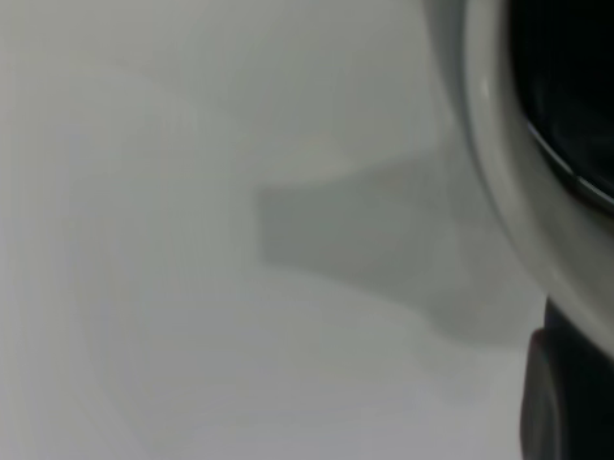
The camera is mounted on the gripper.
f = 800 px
how far away is the spot at (519, 356) from the camera in this shot
Answer in centimetres. Tell me briefly. -> I'd say 21.0 centimetres.
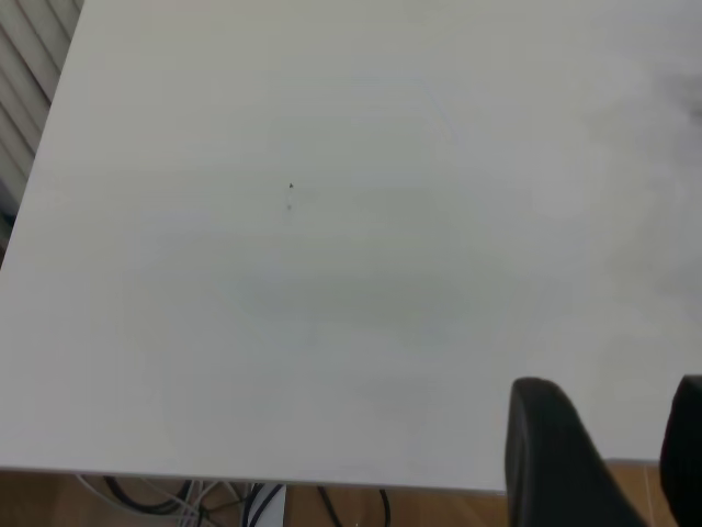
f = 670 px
how far away is the spot at (49, 458) from the camera in this shot
Answer in centimetres. Tell me briefly. -> I'd say 45.6 centimetres.
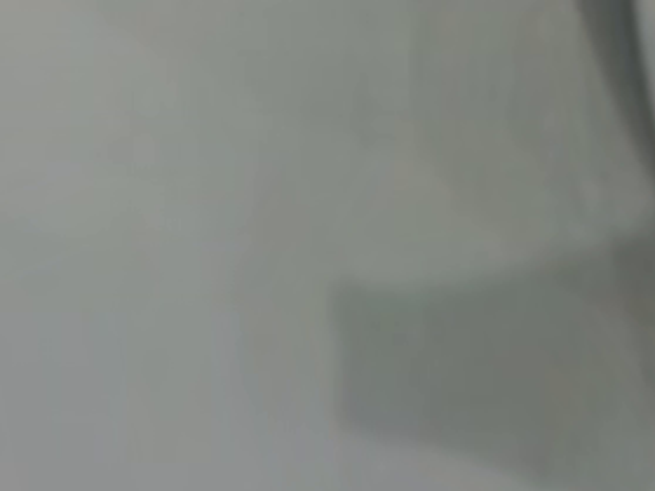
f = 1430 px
how far away is the spot at (475, 337) from the camera in this shot
Answer in centimetres. Tell me briefly. -> I'd say 20.9 centimetres.
